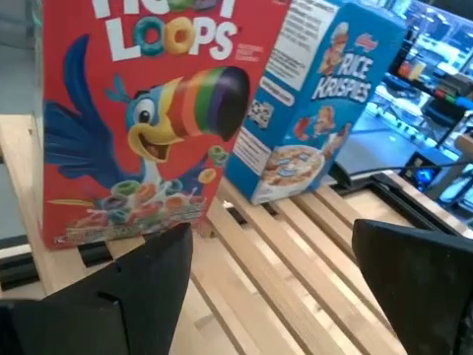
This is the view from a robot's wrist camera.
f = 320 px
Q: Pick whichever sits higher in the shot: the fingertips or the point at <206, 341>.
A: The fingertips are higher in the shot.
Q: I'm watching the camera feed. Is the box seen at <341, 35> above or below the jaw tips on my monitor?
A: In the photo, the box seen at <341, 35> is above the jaw tips.
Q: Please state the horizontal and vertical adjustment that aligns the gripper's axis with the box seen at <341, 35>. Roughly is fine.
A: It's 4 cm right and 7 cm up.
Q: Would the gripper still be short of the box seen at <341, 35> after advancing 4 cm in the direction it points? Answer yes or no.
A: Yes.
